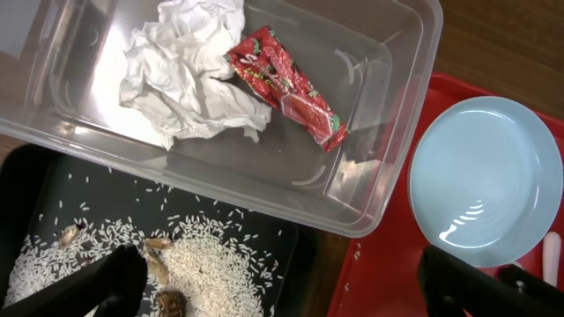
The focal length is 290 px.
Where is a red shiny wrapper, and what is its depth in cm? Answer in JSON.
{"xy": [286, 84], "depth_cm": 27.6}
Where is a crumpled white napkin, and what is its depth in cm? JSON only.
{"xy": [189, 70], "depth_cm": 24.1}
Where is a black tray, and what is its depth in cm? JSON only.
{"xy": [35, 185], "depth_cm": 25.7}
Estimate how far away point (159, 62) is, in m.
0.23
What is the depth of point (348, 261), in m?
0.30
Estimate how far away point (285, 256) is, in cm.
29.5
